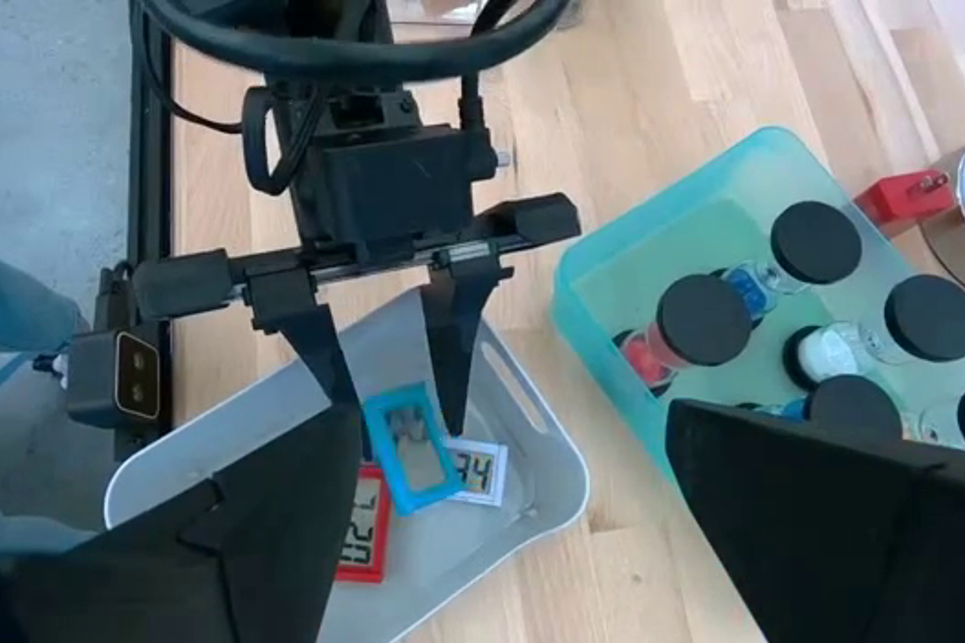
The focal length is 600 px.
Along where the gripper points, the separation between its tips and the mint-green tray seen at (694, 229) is 0.321 meters.
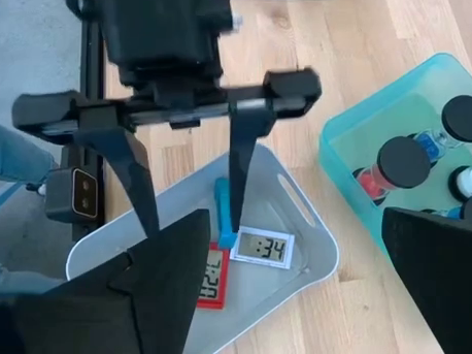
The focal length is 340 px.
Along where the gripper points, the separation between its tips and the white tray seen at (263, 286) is 0.184 meters.
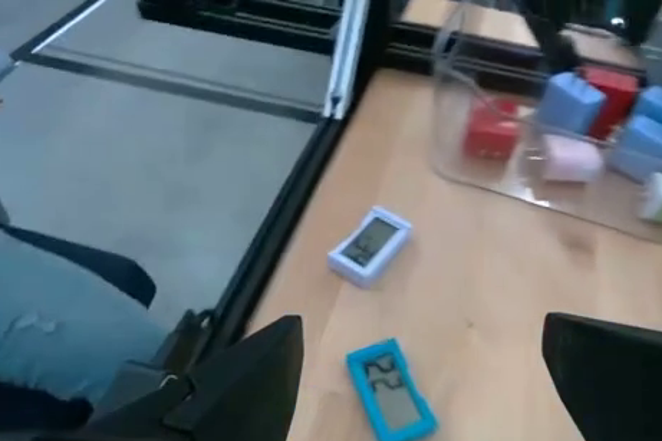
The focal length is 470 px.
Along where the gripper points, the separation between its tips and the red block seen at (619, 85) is 0.355 meters.
